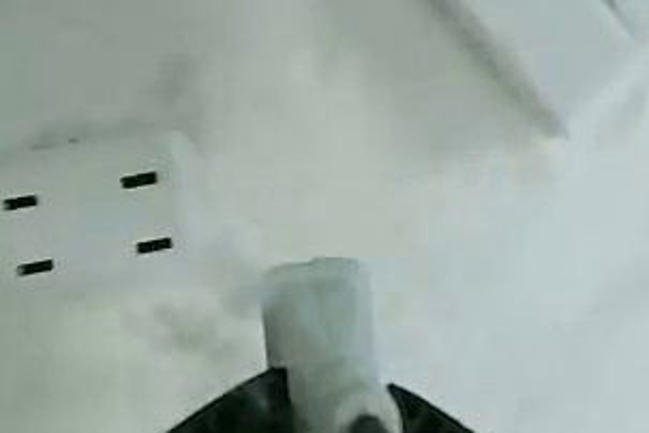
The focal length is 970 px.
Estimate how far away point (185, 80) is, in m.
0.196
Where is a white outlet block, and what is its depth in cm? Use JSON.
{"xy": [61, 217], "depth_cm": 19.5}
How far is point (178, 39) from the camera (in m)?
0.196
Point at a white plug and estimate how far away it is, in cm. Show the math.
Position in the image: (318, 331)
Edges: (287, 380), (377, 360)
Apparent size = sqrt((377 - 287)**2 + (380 - 360)**2) = 92 px
Actual size ~ 1.3 cm
Distance = focal length * actual size / apparent size = 970 * 1.3 / 92 = 13.7 cm
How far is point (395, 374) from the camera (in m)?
0.200
